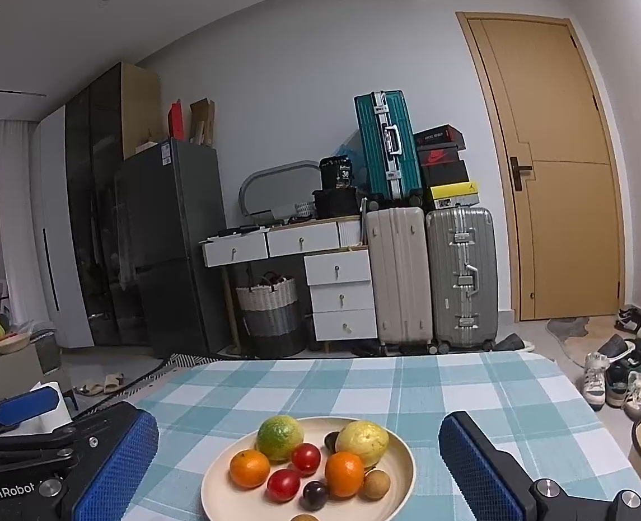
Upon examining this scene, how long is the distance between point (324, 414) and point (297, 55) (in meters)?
2.56

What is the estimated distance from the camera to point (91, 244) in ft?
8.20

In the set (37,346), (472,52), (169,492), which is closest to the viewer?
(169,492)

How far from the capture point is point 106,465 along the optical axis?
6.3 cm

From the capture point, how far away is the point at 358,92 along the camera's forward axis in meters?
2.19

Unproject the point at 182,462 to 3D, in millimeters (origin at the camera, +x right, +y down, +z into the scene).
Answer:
(-169, 243, 343)

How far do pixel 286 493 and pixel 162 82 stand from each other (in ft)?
10.69

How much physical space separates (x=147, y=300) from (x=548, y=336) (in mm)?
2687

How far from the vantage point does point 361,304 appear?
77.36 inches

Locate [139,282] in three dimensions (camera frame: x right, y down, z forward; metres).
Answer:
(-1.282, 0.121, 2.206)

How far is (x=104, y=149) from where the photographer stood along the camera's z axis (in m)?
2.35

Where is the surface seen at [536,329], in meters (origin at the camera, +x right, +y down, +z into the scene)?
(1.417, 0.386, 1.890)

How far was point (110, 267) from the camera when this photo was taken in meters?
2.47

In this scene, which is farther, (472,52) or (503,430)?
(472,52)

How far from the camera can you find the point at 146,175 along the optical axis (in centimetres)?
204.5

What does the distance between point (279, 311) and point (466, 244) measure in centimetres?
115.3

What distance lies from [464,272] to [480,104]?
121.5cm

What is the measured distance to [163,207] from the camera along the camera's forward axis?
78.69 inches

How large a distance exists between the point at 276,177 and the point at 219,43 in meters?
1.45

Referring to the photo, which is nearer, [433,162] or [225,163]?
[433,162]

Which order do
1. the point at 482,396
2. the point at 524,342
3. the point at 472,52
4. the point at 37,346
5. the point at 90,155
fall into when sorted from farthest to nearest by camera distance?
the point at 90,155
the point at 472,52
the point at 524,342
the point at 37,346
the point at 482,396

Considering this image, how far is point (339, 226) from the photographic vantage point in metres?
1.96

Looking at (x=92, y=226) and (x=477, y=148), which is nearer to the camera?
(x=477, y=148)
